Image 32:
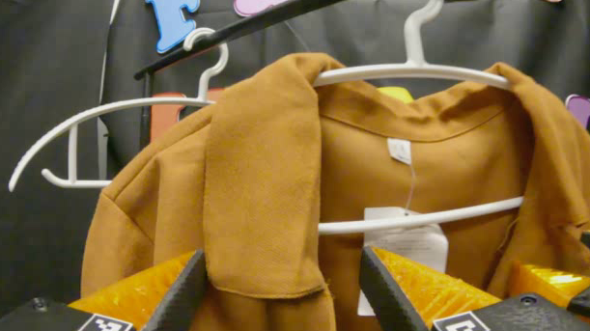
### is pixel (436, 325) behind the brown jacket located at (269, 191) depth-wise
No.

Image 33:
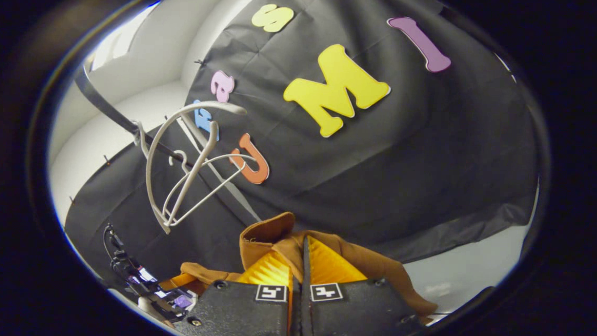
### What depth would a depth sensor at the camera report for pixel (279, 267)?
0.096 metres.

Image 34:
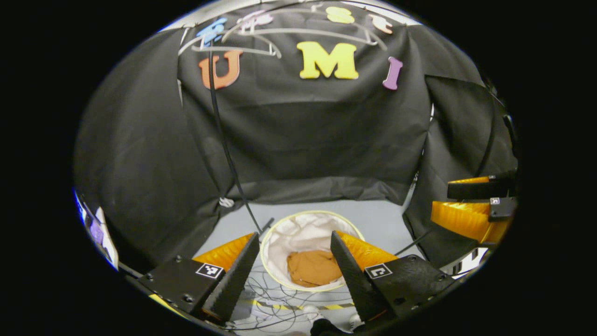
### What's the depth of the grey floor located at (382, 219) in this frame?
0.855 metres.

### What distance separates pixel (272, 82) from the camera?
0.612 metres.

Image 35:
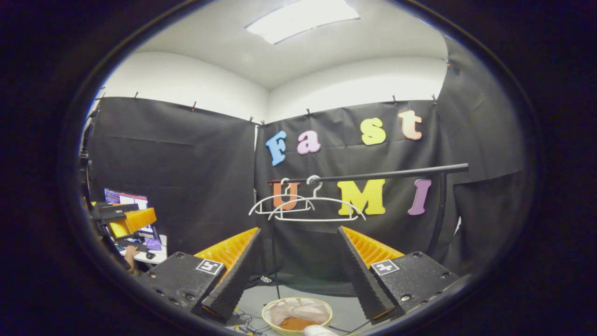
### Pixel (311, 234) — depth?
1.028 metres.

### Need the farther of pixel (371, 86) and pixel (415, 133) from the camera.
Pixel (371, 86).

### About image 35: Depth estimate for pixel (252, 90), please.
1.952 metres.

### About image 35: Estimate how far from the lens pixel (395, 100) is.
0.886 metres.

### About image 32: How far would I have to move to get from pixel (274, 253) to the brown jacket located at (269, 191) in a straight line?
0.030 metres.

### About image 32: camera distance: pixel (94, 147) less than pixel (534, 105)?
No.

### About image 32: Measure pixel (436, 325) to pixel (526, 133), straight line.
0.155 metres.

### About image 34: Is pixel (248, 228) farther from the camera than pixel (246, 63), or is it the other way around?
Pixel (248, 228).

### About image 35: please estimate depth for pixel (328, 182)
1.052 metres.

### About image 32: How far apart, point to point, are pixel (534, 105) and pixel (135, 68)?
0.975 metres.

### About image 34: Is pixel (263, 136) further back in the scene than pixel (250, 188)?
No.

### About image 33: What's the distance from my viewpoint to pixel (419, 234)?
0.595 metres.

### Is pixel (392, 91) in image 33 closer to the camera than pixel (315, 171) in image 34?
Yes.

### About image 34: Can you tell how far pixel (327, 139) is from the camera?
0.817 metres.

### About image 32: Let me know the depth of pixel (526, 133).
0.156 metres.

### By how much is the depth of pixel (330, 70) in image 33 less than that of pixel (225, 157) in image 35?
0.736 metres.

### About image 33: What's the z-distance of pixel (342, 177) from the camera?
0.678 metres.

